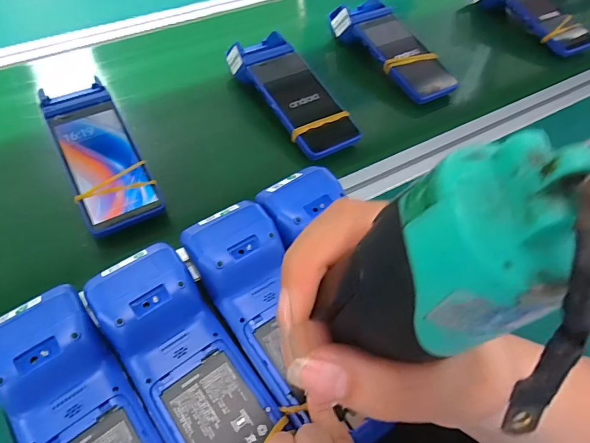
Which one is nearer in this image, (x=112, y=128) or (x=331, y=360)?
(x=331, y=360)

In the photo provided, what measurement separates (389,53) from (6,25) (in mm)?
764

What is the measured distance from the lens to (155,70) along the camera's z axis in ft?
2.30

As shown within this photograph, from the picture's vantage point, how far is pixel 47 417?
0.883ft

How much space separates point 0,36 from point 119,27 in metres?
0.36

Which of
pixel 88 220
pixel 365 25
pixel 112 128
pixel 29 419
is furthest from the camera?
pixel 365 25

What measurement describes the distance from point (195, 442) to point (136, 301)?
0.11m

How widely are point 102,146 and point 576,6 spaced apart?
1272mm

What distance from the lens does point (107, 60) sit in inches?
25.63

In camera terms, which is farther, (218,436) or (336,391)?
(218,436)

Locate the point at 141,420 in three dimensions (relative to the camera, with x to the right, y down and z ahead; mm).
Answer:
(-114, 146, 283)

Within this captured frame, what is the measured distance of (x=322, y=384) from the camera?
12.6 centimetres

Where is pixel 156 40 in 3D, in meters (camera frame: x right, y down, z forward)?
(-0.244, -0.319, 0.678)

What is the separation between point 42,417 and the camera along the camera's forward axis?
26.9 cm

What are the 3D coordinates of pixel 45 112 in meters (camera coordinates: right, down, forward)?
(-0.289, -0.127, 0.434)

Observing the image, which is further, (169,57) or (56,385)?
(169,57)

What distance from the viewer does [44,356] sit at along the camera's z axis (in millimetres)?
269

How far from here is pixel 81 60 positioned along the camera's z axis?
627mm

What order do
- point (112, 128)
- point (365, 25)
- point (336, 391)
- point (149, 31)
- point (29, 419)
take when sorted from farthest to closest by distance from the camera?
point (149, 31), point (365, 25), point (112, 128), point (29, 419), point (336, 391)

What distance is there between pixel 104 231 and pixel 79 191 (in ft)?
0.17

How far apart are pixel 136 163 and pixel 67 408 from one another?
0.822 ft

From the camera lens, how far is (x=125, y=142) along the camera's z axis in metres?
0.43

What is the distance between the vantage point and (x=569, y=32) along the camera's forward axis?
27.39 inches
